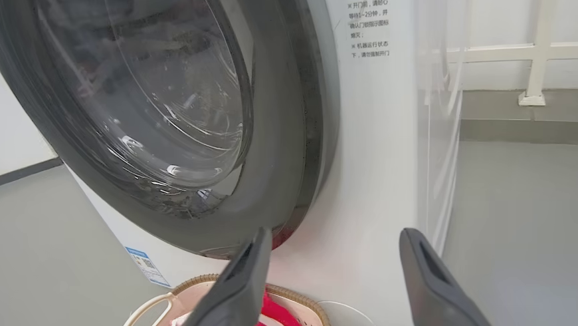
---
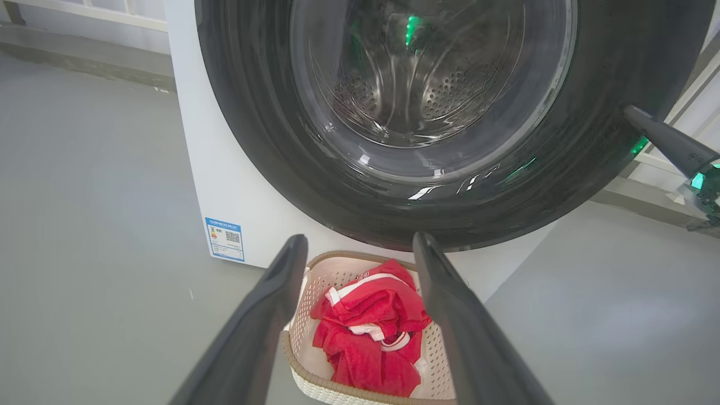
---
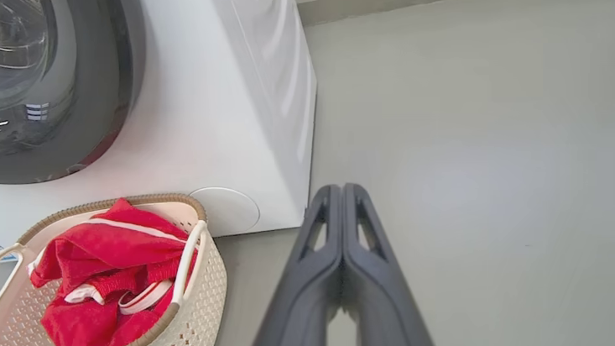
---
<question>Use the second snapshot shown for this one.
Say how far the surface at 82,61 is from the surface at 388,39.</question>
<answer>152.3 cm</answer>
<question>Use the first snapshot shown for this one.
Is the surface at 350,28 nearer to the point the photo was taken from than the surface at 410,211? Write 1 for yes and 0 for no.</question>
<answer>1</answer>
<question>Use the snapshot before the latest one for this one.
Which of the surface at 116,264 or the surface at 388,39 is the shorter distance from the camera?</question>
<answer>the surface at 388,39</answer>
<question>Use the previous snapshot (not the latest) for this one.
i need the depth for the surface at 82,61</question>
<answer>108.9 cm</answer>
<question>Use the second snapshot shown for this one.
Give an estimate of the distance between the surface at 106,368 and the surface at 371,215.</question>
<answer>49.5 cm</answer>
